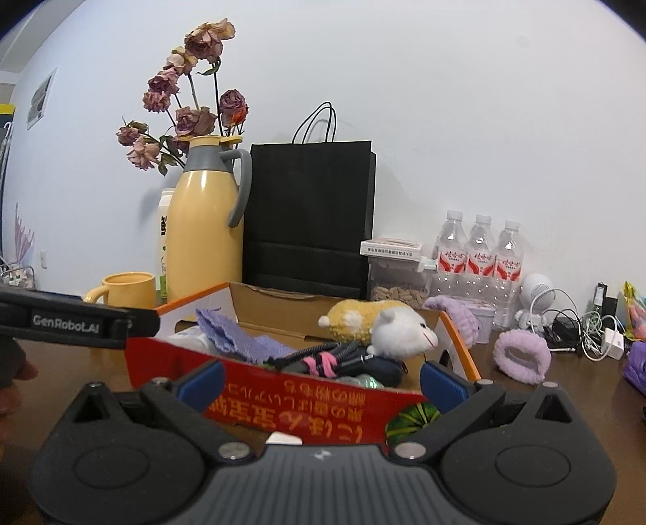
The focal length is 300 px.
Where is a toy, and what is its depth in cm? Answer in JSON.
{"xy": [400, 332], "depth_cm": 26.0}
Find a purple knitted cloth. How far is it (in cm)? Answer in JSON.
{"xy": [223, 330], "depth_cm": 29.4}
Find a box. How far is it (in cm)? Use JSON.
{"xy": [319, 410], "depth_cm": 21.0}
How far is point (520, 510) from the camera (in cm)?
3.2
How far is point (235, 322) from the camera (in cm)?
46.8
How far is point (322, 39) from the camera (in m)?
0.547
